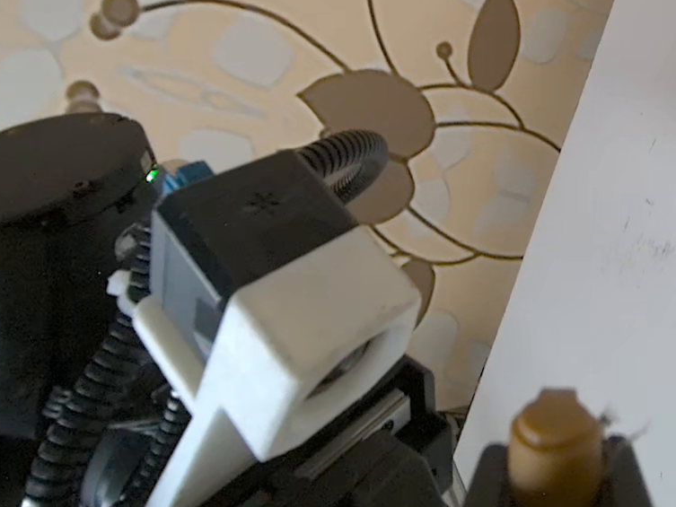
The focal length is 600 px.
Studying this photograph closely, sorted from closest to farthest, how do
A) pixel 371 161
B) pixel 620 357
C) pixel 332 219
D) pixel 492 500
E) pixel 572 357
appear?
pixel 492 500 → pixel 332 219 → pixel 371 161 → pixel 620 357 → pixel 572 357

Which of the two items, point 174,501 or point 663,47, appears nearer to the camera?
point 174,501

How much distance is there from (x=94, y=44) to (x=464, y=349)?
46.4cm

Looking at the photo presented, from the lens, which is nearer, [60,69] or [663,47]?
[663,47]

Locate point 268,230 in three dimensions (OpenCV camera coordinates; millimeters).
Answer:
(-12, -5, 131)

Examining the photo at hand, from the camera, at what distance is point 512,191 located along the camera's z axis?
673mm

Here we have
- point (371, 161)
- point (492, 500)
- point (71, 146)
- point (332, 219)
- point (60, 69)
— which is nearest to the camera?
point (492, 500)

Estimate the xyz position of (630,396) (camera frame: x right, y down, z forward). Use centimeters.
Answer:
(20.6, 10.0, 41.5)

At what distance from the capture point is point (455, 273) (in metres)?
0.698

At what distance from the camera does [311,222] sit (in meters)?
0.132

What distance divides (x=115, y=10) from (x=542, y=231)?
1.378 ft

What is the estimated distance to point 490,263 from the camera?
700 mm

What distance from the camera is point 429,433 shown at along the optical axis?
208 mm

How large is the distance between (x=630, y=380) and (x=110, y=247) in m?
0.355

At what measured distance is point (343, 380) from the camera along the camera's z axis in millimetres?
141

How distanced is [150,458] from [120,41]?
45.9 centimetres

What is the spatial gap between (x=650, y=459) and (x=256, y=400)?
1.164 ft

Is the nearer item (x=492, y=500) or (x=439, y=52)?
(x=492, y=500)

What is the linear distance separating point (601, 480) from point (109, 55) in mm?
586

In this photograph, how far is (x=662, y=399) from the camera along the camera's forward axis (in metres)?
0.384

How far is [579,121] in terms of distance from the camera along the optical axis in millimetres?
557

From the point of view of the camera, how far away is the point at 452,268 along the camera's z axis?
695mm

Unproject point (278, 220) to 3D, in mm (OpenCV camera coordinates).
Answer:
(-10, -7, 132)
